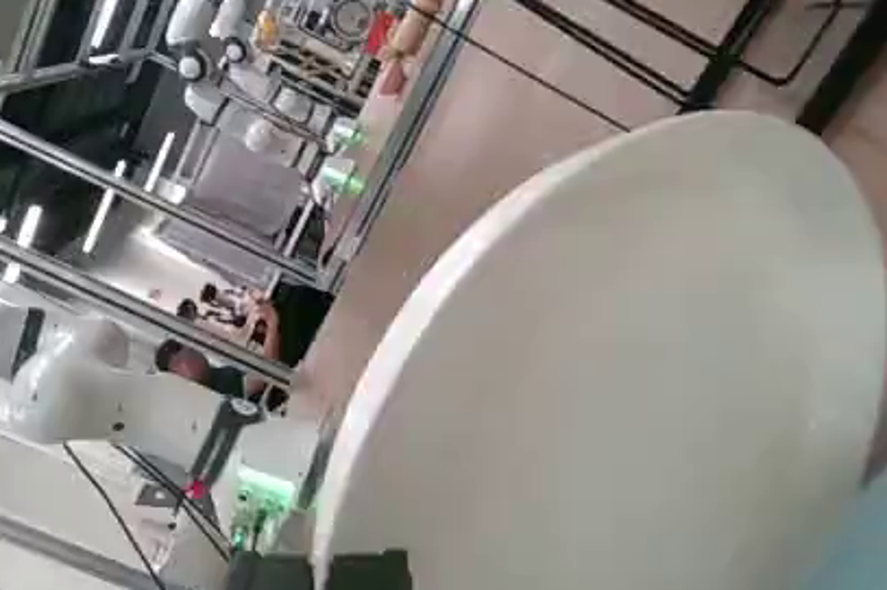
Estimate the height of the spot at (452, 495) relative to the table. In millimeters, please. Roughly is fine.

139

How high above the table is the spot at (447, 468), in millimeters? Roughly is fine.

144

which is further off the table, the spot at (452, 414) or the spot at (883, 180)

spot at (452, 414)

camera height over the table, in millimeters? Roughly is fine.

196

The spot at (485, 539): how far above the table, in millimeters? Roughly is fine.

126

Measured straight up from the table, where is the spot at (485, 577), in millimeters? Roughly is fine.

122

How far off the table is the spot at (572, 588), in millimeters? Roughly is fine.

96

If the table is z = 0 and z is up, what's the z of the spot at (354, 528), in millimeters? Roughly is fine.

158

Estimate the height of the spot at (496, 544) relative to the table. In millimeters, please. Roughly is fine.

123

